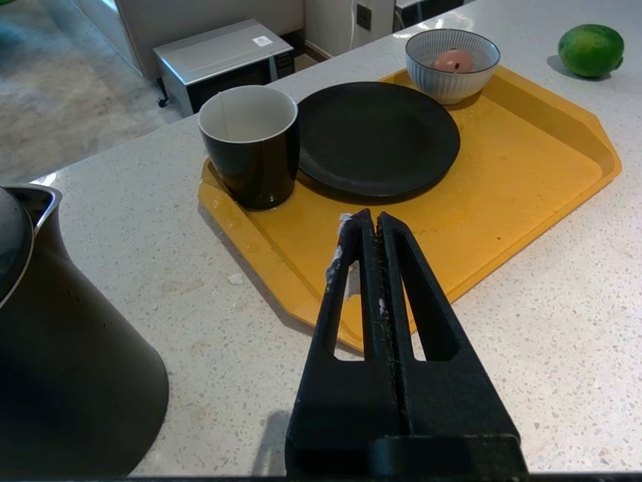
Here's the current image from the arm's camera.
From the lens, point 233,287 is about 0.400 metres away.
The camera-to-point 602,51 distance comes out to 0.565 metres.
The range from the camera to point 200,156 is 0.515 metres.
